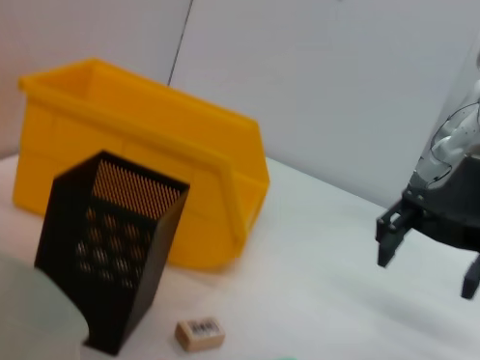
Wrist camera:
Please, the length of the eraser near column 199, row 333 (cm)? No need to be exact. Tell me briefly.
4 centimetres or so.
